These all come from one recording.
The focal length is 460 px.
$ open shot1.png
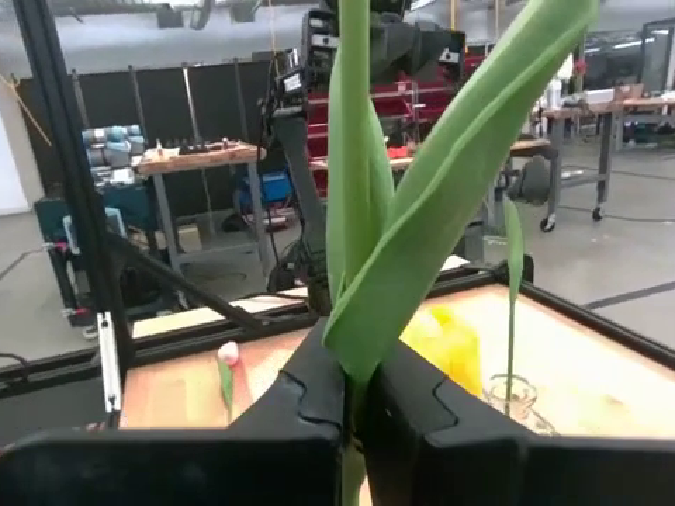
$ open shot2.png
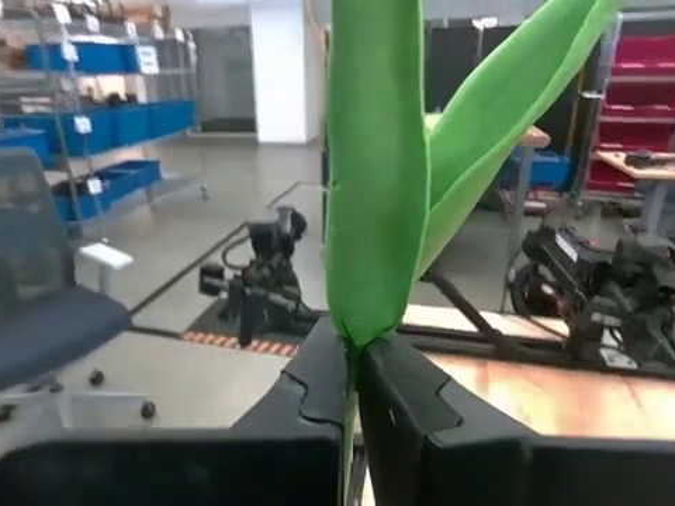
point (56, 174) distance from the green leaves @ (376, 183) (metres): 3.88
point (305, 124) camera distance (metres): 5.79
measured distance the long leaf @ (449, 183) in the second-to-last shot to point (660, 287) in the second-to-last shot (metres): 3.27
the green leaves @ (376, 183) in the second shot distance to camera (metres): 0.09
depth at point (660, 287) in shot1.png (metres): 2.75
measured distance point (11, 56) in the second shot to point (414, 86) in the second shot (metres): 3.77
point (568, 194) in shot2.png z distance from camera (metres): 4.30
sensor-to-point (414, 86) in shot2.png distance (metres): 0.09
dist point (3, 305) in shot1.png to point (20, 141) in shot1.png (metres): 2.38
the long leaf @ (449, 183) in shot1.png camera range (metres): 0.07
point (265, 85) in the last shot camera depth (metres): 5.55
